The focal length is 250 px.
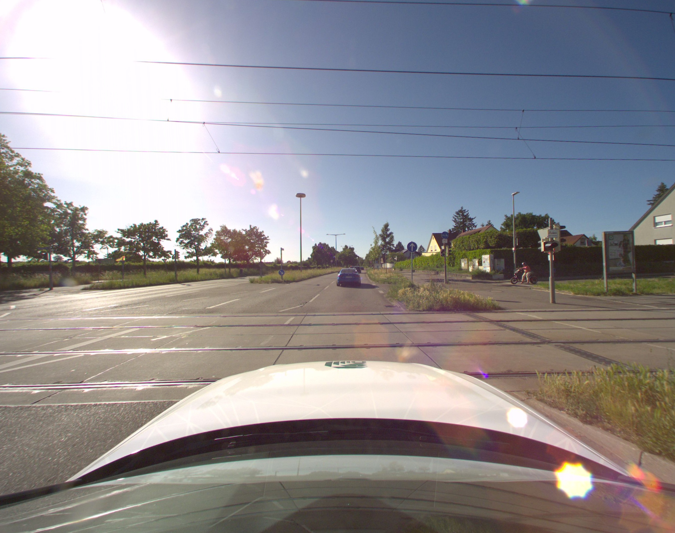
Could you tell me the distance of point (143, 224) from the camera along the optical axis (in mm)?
40291

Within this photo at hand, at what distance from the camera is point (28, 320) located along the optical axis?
26.3 ft

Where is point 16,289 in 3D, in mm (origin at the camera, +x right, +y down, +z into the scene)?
(-25691, 1864, 19898)

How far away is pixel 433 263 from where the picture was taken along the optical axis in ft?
120

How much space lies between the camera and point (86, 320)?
314 inches

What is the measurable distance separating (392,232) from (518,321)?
20.5 m

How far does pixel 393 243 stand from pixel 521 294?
15.4 m

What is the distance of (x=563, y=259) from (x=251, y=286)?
27951mm

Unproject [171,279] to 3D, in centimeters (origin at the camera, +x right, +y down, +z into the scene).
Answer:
(-1768, 149, 2620)

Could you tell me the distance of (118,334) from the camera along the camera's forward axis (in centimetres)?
616

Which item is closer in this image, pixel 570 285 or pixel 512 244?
pixel 570 285

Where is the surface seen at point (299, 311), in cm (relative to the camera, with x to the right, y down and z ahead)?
(-156, 166, 918)

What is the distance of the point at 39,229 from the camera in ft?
74.6

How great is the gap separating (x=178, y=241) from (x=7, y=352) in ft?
159

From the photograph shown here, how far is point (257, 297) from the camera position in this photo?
1327cm

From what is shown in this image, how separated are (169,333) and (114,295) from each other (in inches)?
518

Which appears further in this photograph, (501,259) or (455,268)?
(455,268)

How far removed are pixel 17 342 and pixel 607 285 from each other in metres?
20.8

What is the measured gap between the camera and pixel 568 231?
188 feet

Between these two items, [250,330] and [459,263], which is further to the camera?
[459,263]

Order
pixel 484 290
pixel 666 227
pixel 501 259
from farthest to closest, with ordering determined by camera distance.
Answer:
pixel 666 227, pixel 501 259, pixel 484 290

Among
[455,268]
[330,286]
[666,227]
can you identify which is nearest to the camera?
[330,286]

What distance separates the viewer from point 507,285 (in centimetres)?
1749
